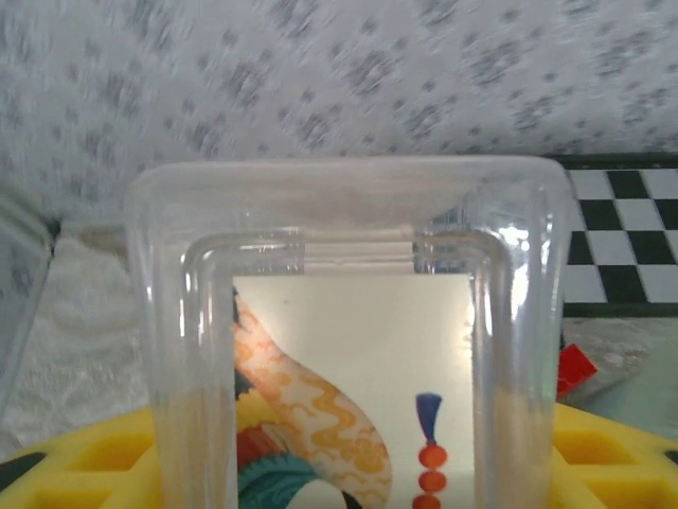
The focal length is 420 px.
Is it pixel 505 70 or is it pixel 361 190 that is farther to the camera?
pixel 505 70

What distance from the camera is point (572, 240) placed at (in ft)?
1.395

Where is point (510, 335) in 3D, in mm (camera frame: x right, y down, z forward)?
(25, 12, 63)

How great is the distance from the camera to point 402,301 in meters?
0.063

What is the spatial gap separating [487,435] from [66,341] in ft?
1.658

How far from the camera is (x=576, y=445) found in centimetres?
7.0

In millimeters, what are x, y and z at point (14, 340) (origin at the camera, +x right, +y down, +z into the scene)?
(-375, 97, 467)

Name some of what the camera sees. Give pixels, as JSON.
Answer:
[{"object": "clear plastic bottle", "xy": [350, 351]}]

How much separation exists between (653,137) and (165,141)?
544mm

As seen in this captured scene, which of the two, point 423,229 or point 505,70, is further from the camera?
point 505,70

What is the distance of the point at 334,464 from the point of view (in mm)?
63

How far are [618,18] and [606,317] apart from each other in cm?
27.3

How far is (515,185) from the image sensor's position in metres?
0.064

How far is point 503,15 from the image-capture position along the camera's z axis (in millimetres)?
337

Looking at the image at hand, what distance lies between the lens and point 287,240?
0.208 feet

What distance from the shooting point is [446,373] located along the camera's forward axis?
6.3 centimetres

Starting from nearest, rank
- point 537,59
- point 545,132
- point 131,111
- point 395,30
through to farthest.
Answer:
point 395,30, point 537,59, point 131,111, point 545,132
